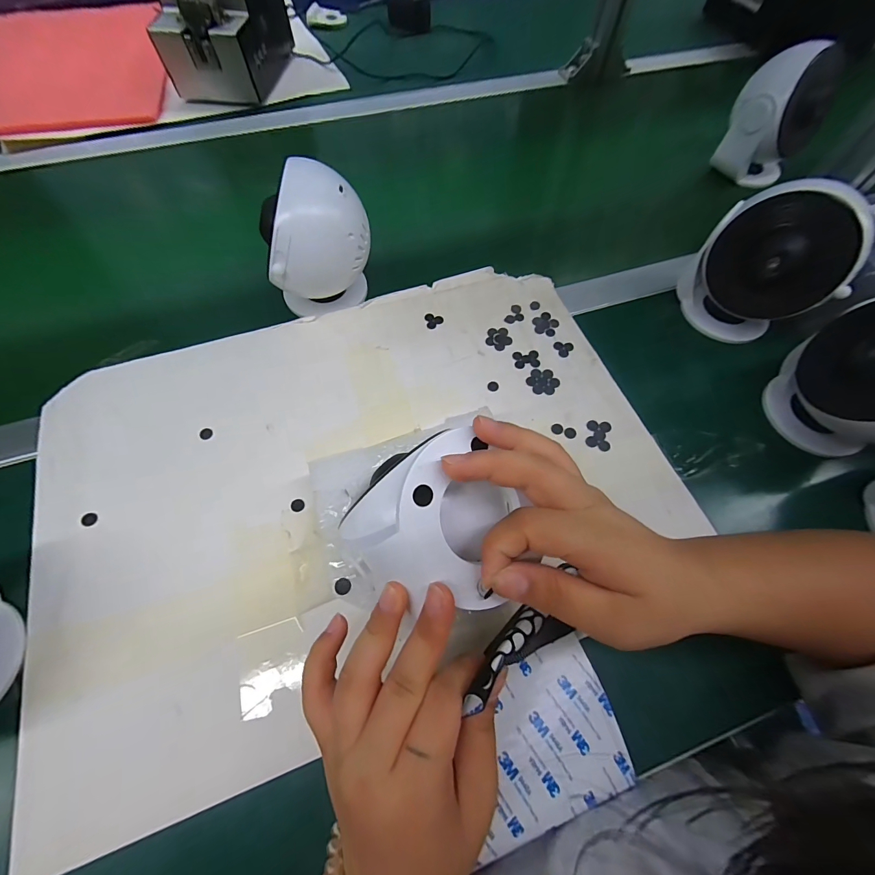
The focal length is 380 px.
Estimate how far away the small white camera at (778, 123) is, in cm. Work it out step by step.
Edge pixels: (829, 40), (734, 182)
True size: about 21.3 cm
Apparent size = sqrt((829 - 734)^2 + (182 - 40)^2) = 171 px
Distance = focal length * true size / apparent size = 380 * 21.3 / 171 = 47.3 cm
